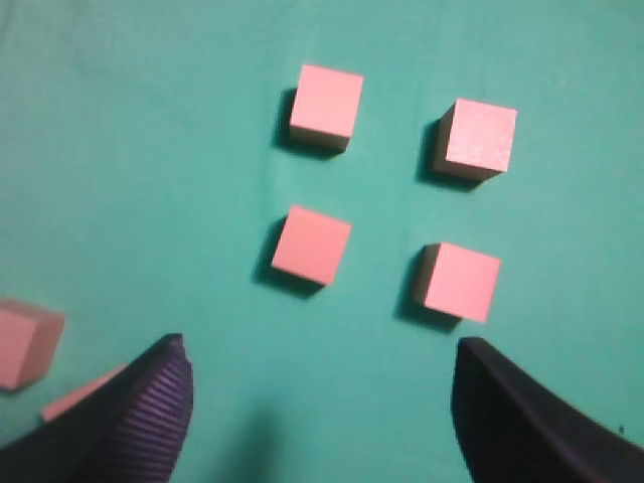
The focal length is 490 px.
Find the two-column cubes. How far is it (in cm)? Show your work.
Location: (312, 245)
Opposite edges: (301, 277), (321, 214)
Size in pixels = √((321 - 301)² + (277 - 214)²) = 66 px
Real size ≈ 3.1 cm
Depth = focal length × real size / size in pixels = 490 × 3.1 / 66 = 23.0 cm
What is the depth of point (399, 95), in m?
0.272
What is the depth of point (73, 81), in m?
0.269
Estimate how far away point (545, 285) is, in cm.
26.7
